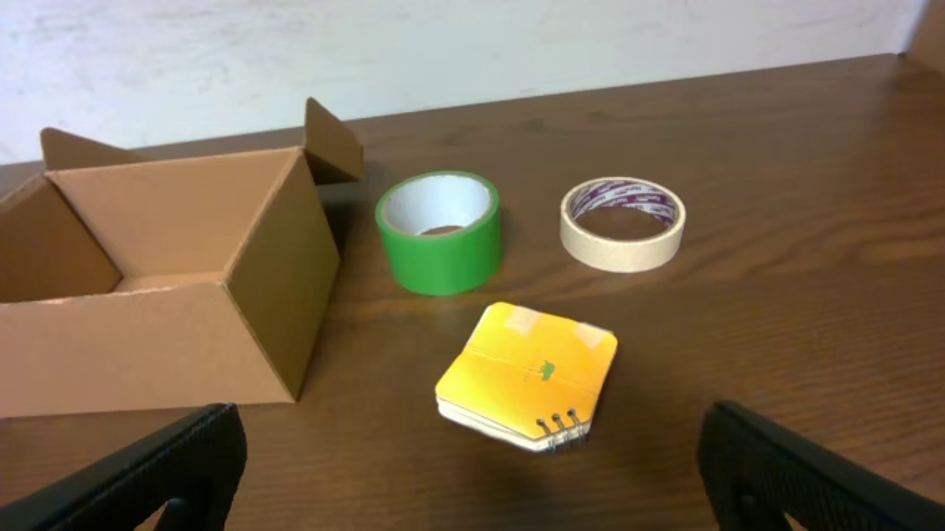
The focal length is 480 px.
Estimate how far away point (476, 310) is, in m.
0.328
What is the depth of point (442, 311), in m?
0.331
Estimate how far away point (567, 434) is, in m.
0.242
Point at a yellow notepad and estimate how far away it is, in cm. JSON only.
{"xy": [520, 385], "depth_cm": 26.0}
